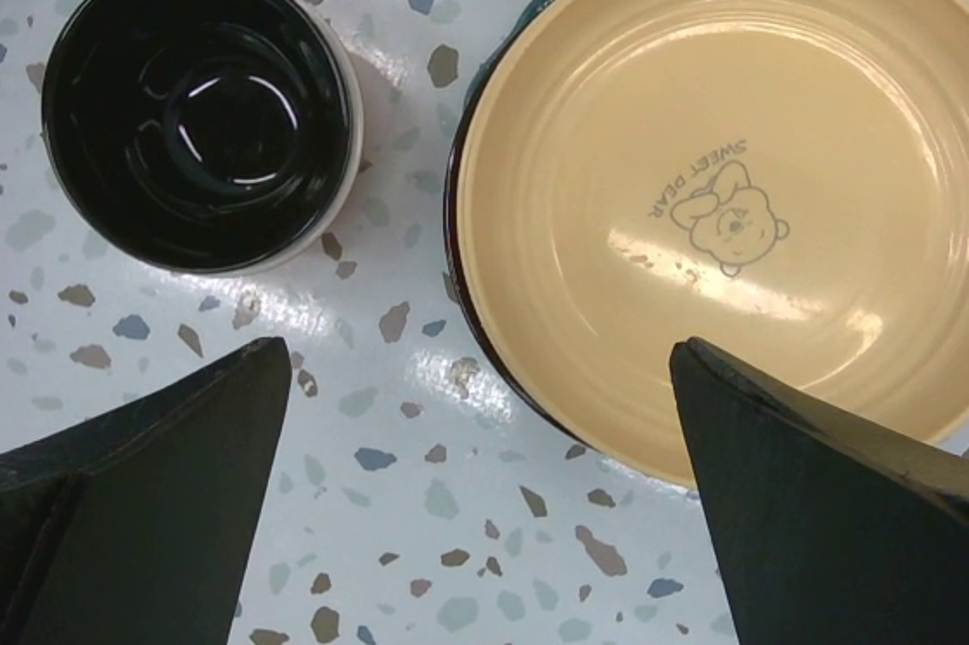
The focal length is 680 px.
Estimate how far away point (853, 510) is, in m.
0.08
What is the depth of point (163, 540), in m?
0.09
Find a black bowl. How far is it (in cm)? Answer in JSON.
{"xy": [201, 101], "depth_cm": 28.5}
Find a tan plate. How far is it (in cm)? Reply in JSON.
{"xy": [748, 144], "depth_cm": 25.6}
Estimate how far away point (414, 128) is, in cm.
31.2
